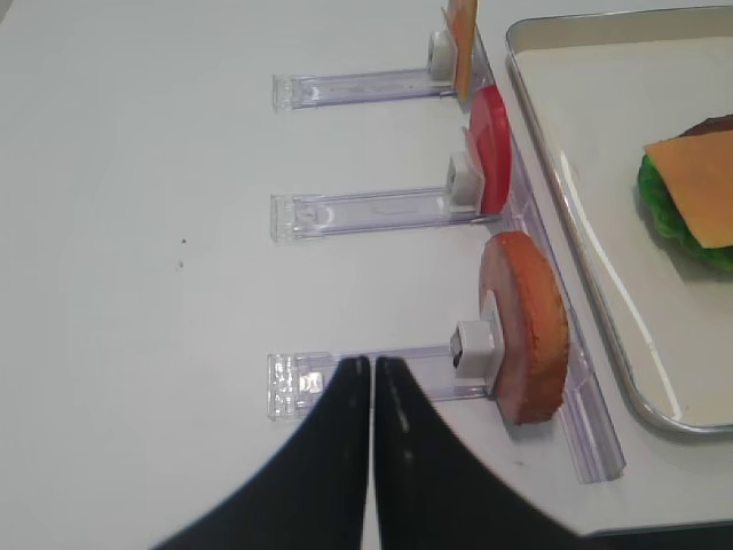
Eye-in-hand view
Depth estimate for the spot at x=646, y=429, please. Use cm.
31.2

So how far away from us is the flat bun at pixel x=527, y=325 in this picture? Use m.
0.249

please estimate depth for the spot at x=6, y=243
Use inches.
14.8

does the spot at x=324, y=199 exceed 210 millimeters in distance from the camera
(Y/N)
Y.

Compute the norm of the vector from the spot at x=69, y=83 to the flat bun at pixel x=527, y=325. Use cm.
42.0

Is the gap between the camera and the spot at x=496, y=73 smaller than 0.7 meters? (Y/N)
Y.

